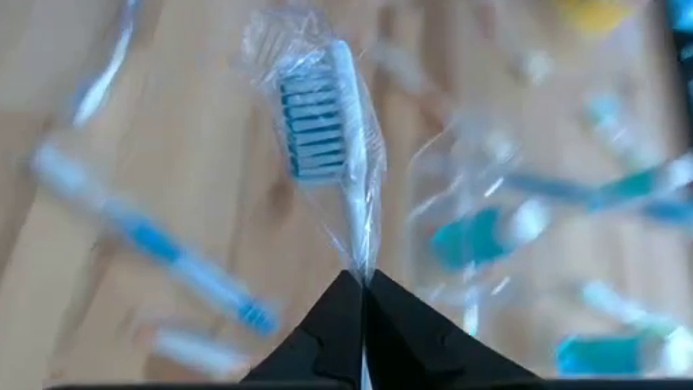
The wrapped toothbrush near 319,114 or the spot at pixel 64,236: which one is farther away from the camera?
The spot at pixel 64,236.
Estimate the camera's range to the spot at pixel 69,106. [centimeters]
About 29.1 cm.
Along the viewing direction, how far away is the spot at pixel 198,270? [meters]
About 0.287 m.
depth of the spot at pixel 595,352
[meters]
About 0.349 m.
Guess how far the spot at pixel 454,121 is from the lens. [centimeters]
About 42.2 cm.
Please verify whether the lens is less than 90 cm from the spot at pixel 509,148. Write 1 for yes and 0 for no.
1
